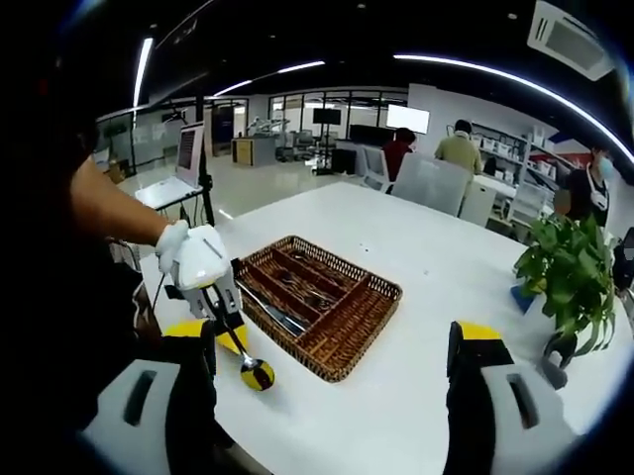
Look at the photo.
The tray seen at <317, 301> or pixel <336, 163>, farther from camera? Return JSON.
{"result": "pixel <336, 163>"}
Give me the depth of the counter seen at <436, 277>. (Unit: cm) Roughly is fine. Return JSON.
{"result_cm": 54}
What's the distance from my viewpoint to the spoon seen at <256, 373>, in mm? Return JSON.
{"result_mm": 210}
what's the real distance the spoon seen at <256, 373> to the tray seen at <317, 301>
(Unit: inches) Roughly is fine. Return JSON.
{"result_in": 10}
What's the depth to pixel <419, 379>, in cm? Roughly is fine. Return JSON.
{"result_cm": 28}
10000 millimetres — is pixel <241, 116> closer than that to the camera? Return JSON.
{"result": true}
